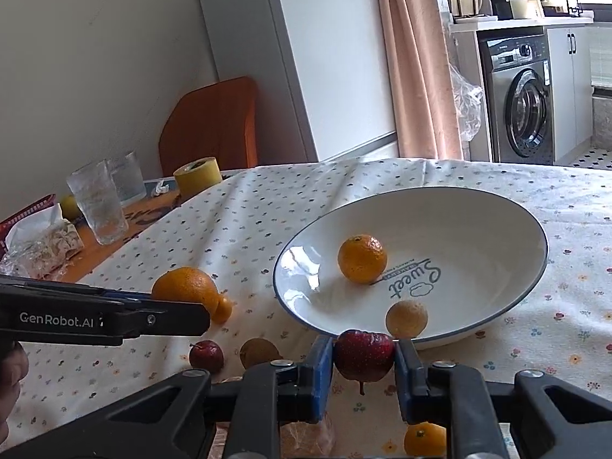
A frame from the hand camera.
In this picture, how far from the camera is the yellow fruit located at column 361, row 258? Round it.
12 in
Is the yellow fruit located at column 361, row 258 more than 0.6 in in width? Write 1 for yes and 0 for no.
1
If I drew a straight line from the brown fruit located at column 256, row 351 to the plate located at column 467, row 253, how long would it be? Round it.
7 in
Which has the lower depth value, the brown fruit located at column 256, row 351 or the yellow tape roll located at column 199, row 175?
the brown fruit
